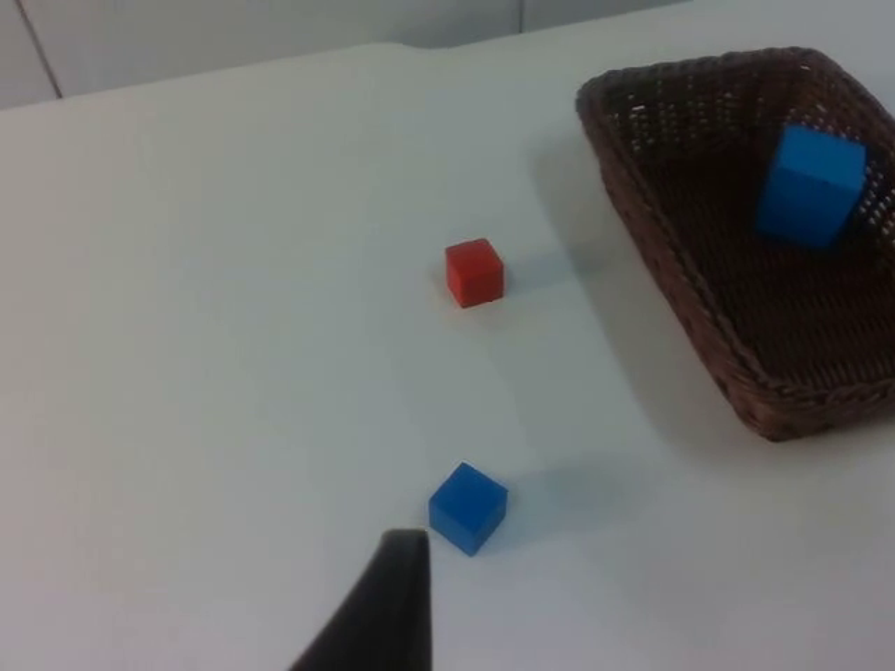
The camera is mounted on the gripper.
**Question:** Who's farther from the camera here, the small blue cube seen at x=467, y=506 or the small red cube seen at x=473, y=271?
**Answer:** the small red cube

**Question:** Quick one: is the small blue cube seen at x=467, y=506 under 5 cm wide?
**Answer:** yep

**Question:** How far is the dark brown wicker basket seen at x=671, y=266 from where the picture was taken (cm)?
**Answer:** 47.7 cm

